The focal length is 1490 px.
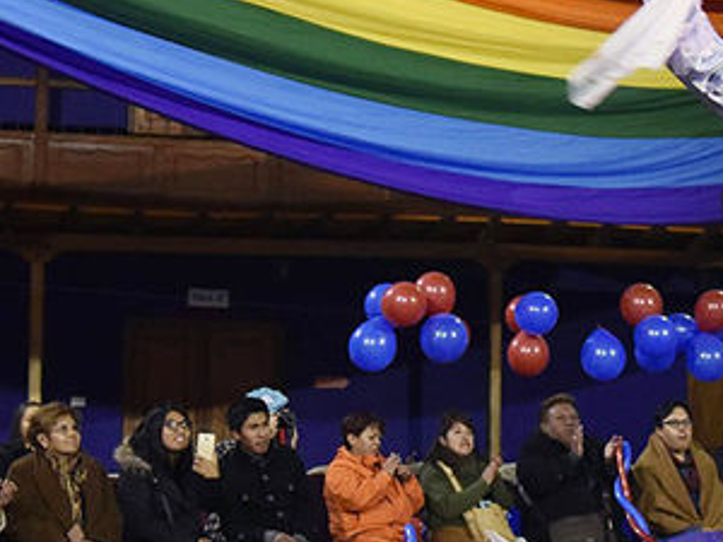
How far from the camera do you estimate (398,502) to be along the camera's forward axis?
6931 millimetres

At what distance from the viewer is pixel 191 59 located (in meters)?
3.57

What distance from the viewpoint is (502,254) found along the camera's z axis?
42.1ft

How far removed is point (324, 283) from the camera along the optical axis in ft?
45.6

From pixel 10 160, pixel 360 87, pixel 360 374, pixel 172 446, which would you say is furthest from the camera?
pixel 360 374

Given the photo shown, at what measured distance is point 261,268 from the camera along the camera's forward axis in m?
13.8

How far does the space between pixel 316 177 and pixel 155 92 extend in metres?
8.43

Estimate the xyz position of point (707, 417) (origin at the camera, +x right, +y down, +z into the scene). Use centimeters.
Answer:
(325, 138, 1434)

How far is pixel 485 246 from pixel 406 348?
1485 mm

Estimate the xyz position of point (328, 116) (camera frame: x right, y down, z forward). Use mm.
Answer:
(-84, -396, 3818)

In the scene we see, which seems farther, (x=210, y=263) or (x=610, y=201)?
(x=210, y=263)

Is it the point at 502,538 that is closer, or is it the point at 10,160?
the point at 502,538

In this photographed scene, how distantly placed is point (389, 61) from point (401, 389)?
33.5 feet

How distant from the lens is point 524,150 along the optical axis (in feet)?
13.3

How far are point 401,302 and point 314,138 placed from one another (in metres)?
5.12

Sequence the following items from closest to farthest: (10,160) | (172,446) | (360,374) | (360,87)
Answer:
(360,87), (172,446), (10,160), (360,374)

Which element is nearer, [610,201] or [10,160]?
[610,201]

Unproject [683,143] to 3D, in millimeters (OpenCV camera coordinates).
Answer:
(927, -370, 4352)

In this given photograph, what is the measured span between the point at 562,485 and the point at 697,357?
5.59ft

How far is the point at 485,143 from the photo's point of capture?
402 centimetres

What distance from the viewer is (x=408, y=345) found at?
45.3ft

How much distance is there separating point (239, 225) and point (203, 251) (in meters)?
0.39

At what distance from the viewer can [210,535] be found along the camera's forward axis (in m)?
6.50
